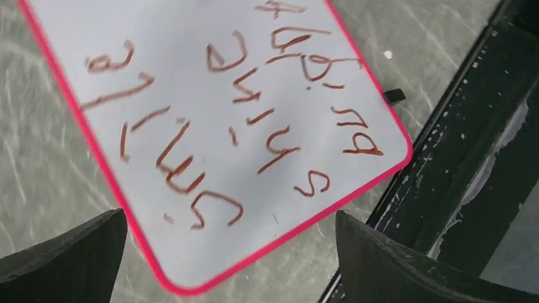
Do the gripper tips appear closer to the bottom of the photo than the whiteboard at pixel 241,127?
yes
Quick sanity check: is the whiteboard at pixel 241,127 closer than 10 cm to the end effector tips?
no
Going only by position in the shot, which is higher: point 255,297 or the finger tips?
the finger tips
